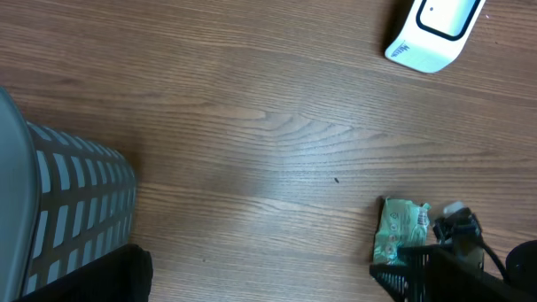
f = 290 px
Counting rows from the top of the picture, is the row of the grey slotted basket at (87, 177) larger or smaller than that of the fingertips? Smaller.
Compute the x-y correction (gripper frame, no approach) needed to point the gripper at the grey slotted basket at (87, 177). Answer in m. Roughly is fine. 0.15 metres to the left and 0.04 metres down.
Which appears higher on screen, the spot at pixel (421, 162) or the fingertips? The spot at pixel (421, 162).
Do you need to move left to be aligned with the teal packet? No.
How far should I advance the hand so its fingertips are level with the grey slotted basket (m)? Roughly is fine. Approx. 0.12 metres.
